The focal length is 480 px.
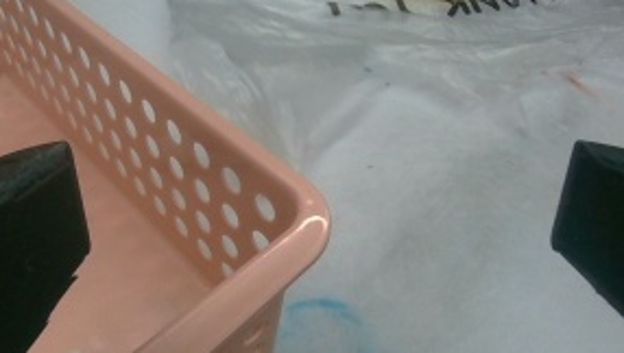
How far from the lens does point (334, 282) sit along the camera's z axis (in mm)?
204

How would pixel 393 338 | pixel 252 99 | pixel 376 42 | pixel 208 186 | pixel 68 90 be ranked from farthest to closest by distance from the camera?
pixel 376 42, pixel 252 99, pixel 68 90, pixel 393 338, pixel 208 186

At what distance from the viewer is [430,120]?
0.950 feet

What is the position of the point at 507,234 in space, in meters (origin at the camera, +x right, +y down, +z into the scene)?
(0.095, 0.028, 0.233)

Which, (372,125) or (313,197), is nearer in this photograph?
(313,197)

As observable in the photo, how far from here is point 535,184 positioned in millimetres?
260

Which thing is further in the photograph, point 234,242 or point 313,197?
point 234,242

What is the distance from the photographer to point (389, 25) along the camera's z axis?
0.37 metres

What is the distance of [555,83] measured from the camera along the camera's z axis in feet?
1.10

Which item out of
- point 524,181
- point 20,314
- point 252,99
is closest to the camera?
point 20,314

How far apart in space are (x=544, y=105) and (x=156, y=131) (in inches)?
10.07

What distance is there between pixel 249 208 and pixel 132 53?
71 mm

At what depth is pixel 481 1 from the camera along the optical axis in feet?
1.38

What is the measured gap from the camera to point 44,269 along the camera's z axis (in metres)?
0.07

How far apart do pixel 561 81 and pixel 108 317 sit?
12.74 inches

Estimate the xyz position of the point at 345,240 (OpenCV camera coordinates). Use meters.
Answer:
(0.016, 0.030, 0.221)

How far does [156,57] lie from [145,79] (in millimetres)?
170

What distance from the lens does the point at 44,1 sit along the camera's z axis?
0.19 metres

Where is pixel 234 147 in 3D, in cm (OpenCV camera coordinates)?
(-2.2, -0.8, 13.7)

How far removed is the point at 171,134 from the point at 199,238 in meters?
0.04

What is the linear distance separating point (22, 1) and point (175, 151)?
0.375 feet

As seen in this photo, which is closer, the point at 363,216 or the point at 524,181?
the point at 363,216

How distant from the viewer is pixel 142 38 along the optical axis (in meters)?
0.33
